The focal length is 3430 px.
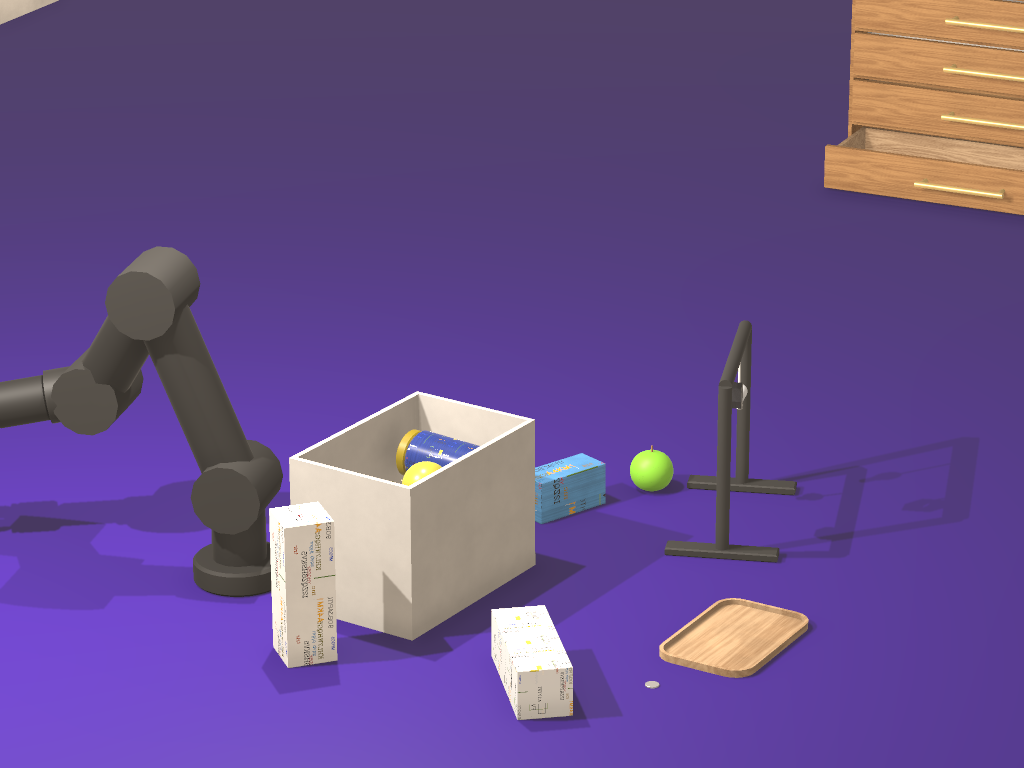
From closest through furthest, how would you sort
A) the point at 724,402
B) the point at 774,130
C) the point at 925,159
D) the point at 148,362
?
the point at 724,402
the point at 148,362
the point at 925,159
the point at 774,130

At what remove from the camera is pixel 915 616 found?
4671 mm

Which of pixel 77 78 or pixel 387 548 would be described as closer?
pixel 387 548

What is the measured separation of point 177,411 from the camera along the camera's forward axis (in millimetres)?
4693

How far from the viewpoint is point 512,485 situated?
4742 millimetres

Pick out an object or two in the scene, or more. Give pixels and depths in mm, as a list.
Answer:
- tray (733, 637): 4603 mm

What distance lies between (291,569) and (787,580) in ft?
2.426

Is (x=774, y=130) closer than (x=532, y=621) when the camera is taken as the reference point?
No

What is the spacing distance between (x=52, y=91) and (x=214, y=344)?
1589mm

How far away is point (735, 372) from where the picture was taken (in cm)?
481.4

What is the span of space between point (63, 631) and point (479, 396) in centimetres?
103.9

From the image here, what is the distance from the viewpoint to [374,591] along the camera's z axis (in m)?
4.615

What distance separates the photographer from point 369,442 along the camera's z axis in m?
4.772

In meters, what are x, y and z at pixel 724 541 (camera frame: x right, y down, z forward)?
(0.300, 0.223, 4.848)

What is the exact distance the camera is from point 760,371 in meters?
5.556

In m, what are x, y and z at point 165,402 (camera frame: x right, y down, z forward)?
(-0.549, 0.029, 5.435)

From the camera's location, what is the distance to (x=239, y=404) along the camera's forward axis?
5.425m

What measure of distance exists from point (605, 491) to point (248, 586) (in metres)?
0.599
